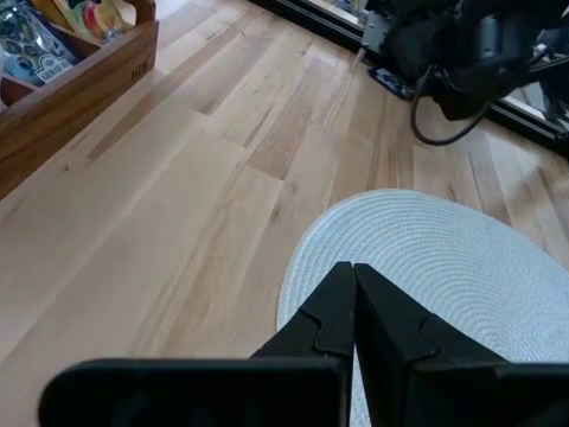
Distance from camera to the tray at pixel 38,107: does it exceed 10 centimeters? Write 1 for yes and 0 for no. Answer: 1
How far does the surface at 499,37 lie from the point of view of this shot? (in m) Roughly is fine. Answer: I'd estimate 0.36 meters.
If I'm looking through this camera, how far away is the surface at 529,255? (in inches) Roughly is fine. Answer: 15 inches from the camera.
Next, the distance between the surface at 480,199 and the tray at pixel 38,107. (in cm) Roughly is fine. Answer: Roughly 43 centimeters.
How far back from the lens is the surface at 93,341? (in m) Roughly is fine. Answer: About 0.21 meters.
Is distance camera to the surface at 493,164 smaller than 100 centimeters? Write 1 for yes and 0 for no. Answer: 1
